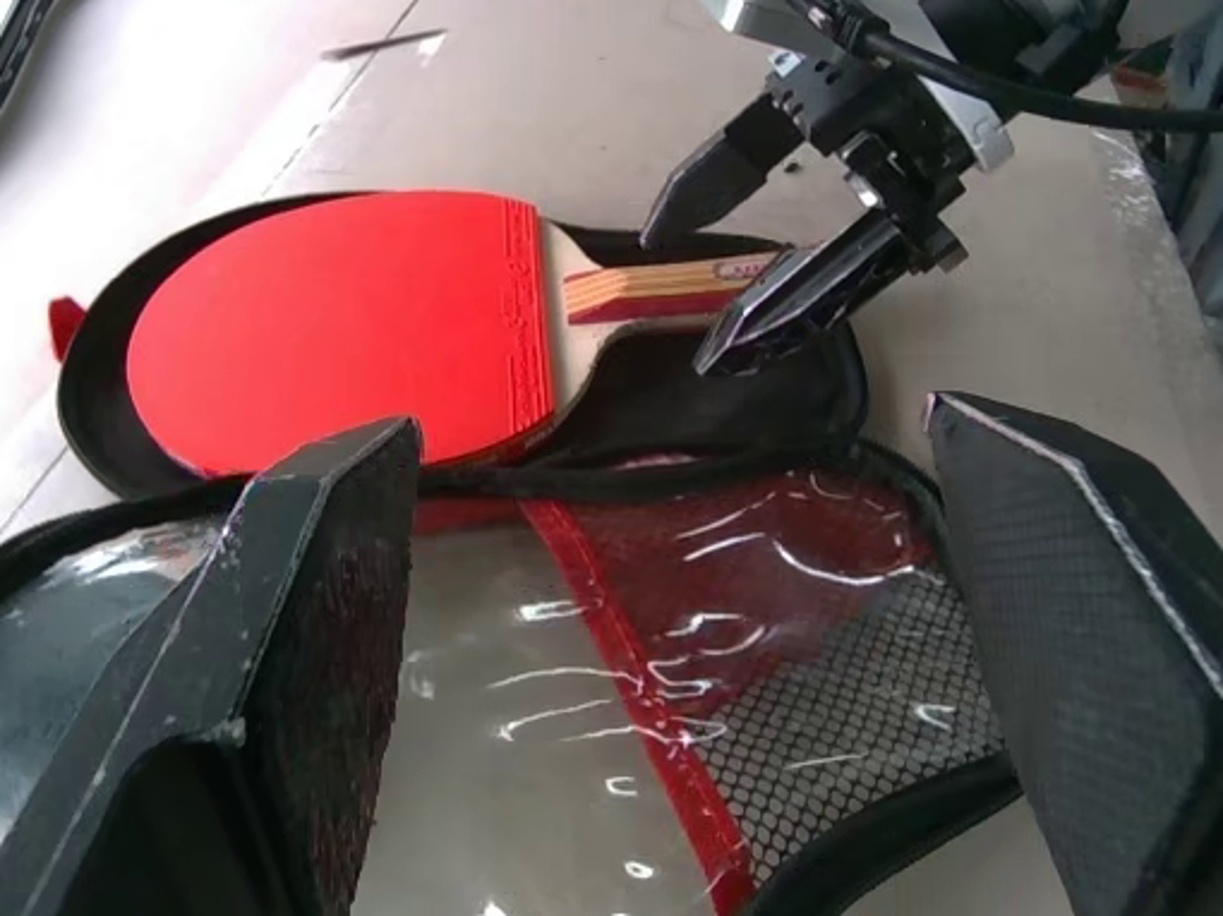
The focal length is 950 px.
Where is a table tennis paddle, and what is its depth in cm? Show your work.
Pixel: (442, 308)
Edge pixels: (131, 341), (710, 315)
Span in pixels = √((710 − 131)² + (341 − 315)²) = 580 px
Real span ≈ 19.3 cm
Distance from the camera = focal length × real span ÷ span in pixels = 950 × 19.3 ÷ 580 = 31.6 cm
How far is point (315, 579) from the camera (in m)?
0.07
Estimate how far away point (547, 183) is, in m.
0.40
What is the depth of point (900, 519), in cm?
27.2
